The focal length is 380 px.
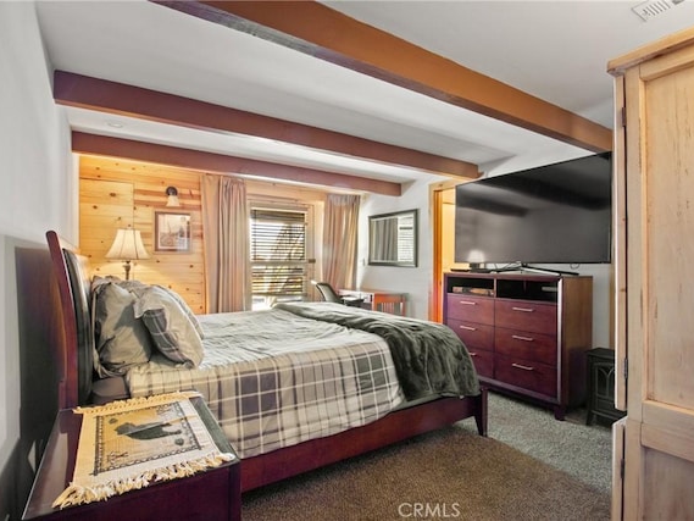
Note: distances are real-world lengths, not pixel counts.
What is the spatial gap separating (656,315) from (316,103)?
7.79 feet

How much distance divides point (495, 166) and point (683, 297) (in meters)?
3.47

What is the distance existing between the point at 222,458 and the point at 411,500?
131 cm

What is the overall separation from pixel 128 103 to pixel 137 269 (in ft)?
8.33

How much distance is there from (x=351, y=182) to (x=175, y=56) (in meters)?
3.21

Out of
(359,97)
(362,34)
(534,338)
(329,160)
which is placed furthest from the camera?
(329,160)

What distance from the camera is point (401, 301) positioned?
17.8ft

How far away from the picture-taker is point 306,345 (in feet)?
7.32

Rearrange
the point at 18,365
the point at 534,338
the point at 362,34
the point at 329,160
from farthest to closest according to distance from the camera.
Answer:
the point at 329,160 → the point at 534,338 → the point at 362,34 → the point at 18,365

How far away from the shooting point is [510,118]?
2.62 m

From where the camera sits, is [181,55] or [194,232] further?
[194,232]

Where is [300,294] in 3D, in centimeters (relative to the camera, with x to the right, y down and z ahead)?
(-72, 53, 585)

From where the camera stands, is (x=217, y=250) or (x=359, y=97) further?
(x=217, y=250)

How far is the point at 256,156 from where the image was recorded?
13.7 ft

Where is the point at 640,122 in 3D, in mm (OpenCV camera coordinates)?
(939, -441, 1251)

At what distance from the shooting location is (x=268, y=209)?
551cm

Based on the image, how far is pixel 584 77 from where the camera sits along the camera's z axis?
2.44m

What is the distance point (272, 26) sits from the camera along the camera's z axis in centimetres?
162

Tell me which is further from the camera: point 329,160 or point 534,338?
point 329,160

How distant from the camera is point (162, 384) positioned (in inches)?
65.3

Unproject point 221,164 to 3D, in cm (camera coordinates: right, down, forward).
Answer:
(-138, -105, 413)

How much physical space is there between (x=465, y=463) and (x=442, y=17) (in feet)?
7.93

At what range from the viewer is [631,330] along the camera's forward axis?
1274 millimetres
